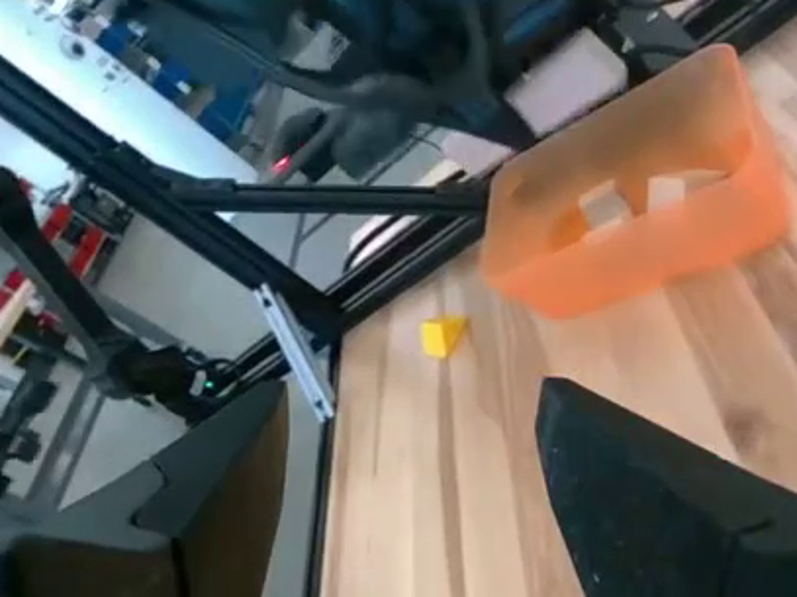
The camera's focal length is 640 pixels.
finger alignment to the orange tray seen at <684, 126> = Right 222 mm, then up 17 mm.
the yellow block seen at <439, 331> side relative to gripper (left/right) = Right.
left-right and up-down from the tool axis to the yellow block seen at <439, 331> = Right 63 mm, then down 160 mm.
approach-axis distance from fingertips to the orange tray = 363 mm.
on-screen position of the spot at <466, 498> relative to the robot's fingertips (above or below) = Below.
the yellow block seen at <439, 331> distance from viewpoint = 548 mm.
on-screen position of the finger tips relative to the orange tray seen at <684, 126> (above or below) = Below.
